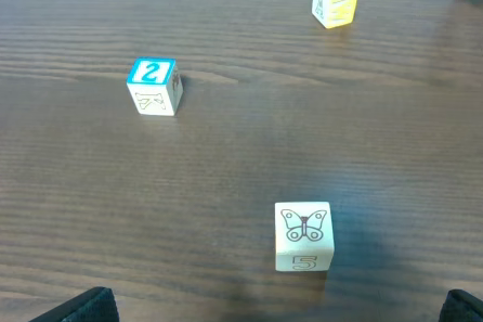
Q1. Estimate the butterfly block near [305, 246]'s real width, not how big it looks in the image. Give it in millimetres.
A1. Approx. 29 mm

Q2. Can you tell how far the butterfly block near [305, 246] is from the camera? Give it in millimetres.
A2. Approx. 178 mm

